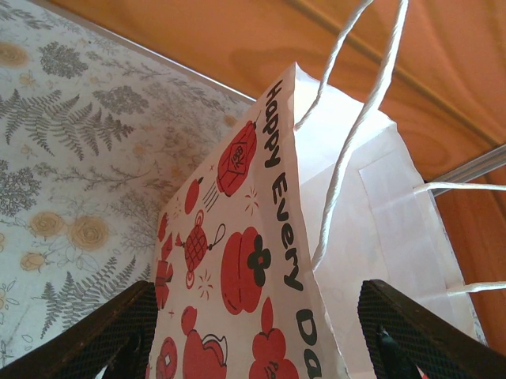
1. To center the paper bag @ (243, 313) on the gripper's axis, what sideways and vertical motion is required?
It's 9 millimetres to the left and 76 millimetres down.
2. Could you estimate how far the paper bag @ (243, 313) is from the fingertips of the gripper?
96 millimetres from the fingertips.
